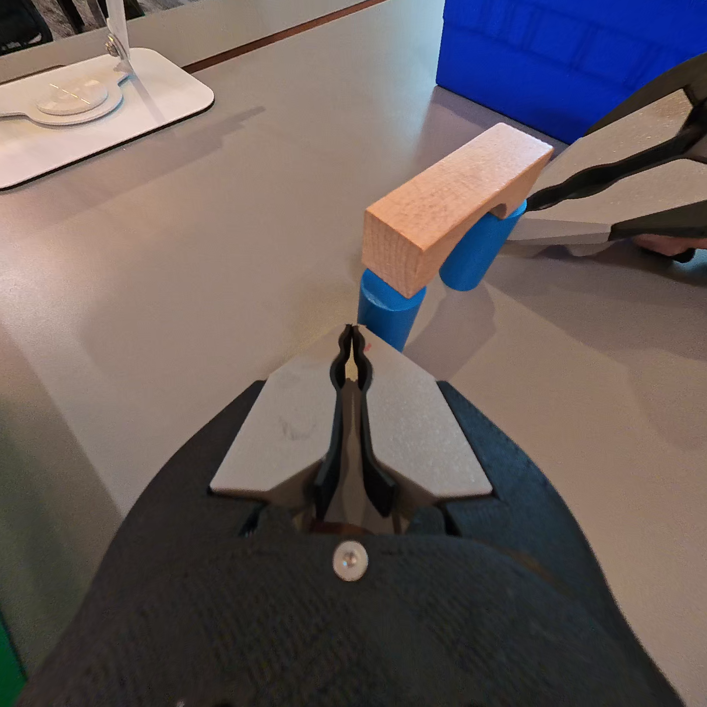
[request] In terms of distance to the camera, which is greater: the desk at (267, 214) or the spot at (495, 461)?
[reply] desk at (267, 214)
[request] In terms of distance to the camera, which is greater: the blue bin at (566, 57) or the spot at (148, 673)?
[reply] blue bin at (566, 57)
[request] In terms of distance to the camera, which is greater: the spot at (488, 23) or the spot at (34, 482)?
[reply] spot at (488, 23)
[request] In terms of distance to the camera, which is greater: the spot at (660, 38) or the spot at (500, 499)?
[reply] spot at (660, 38)
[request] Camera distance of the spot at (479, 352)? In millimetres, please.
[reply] 186
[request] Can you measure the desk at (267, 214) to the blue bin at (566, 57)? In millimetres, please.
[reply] 281
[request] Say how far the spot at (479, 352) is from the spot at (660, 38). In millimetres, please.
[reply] 260
